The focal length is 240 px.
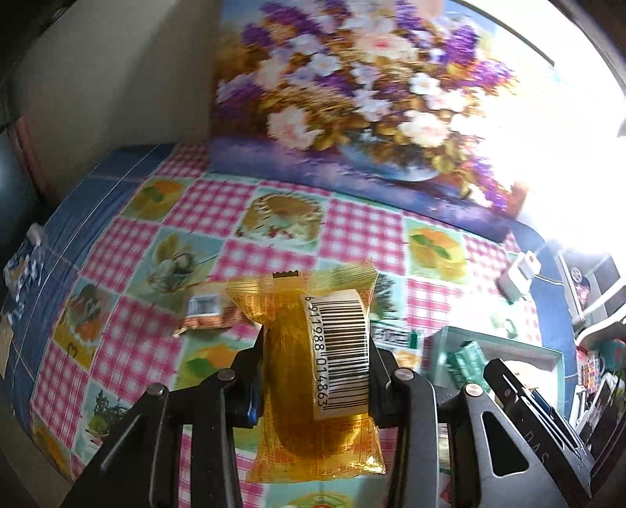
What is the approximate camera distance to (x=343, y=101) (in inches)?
11.15

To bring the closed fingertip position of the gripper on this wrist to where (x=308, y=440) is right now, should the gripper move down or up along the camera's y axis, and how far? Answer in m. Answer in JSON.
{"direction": "down", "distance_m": 0.030}

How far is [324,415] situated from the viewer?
72 mm

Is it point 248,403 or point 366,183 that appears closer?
point 248,403

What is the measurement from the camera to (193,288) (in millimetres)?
227

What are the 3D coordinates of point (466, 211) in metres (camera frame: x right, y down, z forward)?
(0.271, -0.100, 0.350)

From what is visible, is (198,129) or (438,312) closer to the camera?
(438,312)

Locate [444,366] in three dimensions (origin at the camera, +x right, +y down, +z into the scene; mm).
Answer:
(156, 116, 234)

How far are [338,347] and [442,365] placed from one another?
0.23m

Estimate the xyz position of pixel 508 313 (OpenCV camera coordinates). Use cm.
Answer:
(31.2, 7.2, 28.1)

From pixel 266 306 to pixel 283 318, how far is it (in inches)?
0.48

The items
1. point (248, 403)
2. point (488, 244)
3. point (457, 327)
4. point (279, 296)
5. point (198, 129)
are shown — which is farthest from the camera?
point (198, 129)

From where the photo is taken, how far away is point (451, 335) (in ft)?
0.78

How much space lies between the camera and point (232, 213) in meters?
0.34

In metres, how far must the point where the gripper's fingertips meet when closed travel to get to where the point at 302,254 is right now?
0.18

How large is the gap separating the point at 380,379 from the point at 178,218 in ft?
1.17

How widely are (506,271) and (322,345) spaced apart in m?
0.40

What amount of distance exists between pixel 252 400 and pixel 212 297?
0.17m

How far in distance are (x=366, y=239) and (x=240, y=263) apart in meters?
0.17

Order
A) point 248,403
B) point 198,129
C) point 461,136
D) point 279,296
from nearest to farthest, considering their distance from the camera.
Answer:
1. point 248,403
2. point 279,296
3. point 461,136
4. point 198,129

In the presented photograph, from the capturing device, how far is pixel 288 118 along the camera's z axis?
314 millimetres

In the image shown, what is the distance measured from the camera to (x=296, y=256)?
0.30 metres

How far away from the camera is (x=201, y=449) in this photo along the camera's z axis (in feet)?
0.14

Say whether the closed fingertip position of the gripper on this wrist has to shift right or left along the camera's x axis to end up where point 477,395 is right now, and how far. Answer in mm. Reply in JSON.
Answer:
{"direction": "right", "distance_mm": 57}

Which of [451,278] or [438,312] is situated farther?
[451,278]

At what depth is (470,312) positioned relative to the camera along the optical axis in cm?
27.9

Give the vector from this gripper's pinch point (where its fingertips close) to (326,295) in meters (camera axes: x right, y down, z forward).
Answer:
(0.006, -0.024, -0.034)
